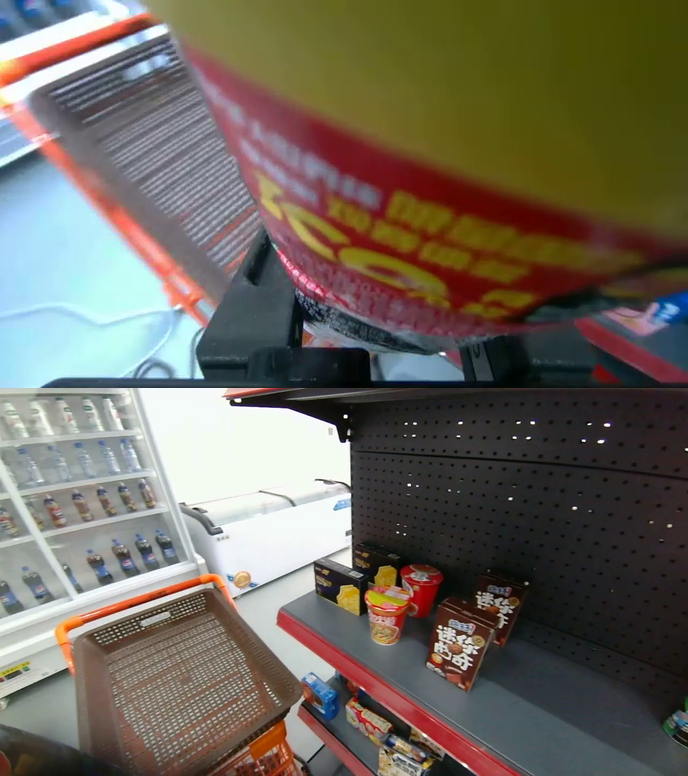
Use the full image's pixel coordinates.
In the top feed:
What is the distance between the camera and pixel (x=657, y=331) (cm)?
62.5 centimetres.
